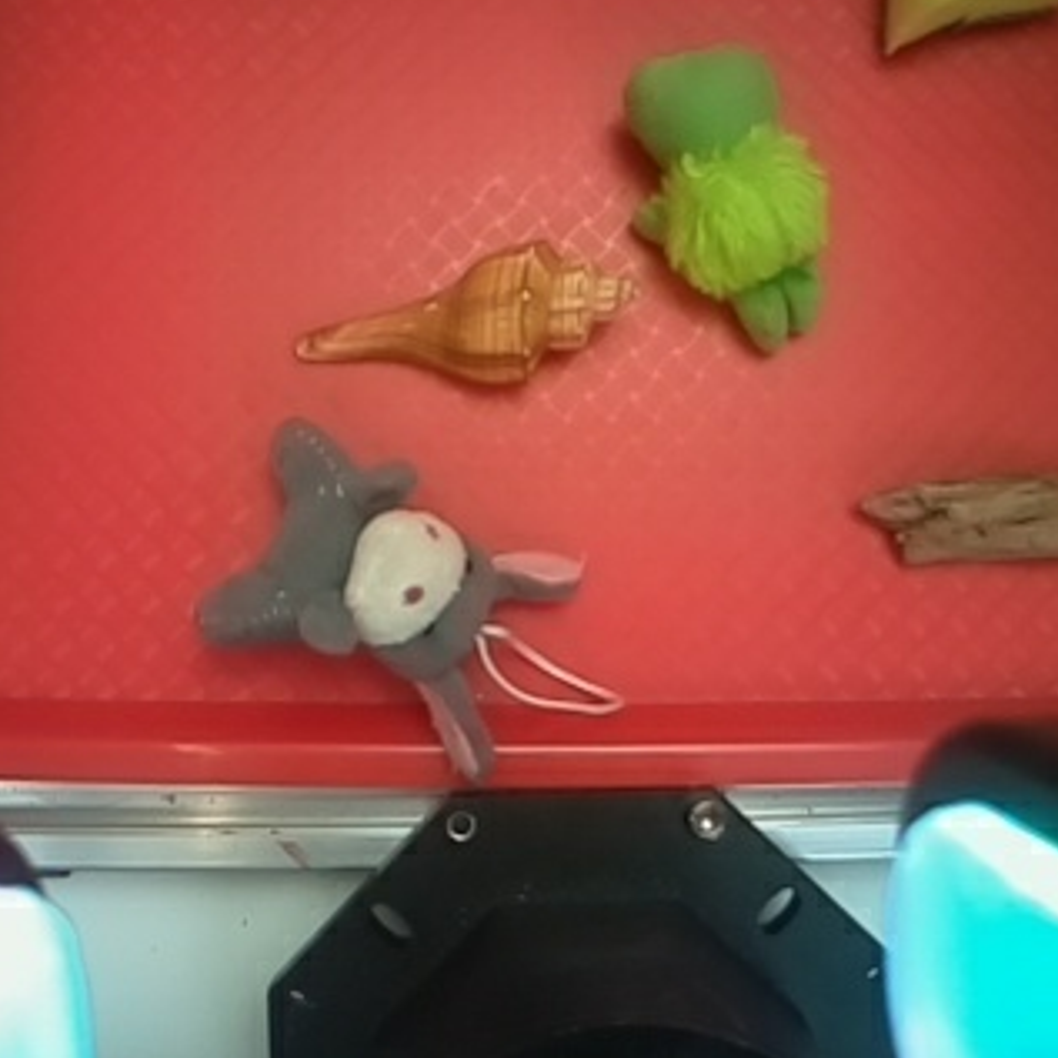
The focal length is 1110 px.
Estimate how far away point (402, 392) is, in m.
0.29
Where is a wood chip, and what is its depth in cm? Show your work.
Position in the image: (992, 515)
Edge pixels: (984, 479), (985, 562)
Span in pixels = √((985 - 984)² + (562 - 479)²) = 83 px
Actual span ≈ 2.2 cm
Distance from the camera = focal length × actual span / span in pixels = 1110 × 2.2 / 83 = 29.4 cm
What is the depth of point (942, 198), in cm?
30.1
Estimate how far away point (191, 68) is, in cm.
30.1
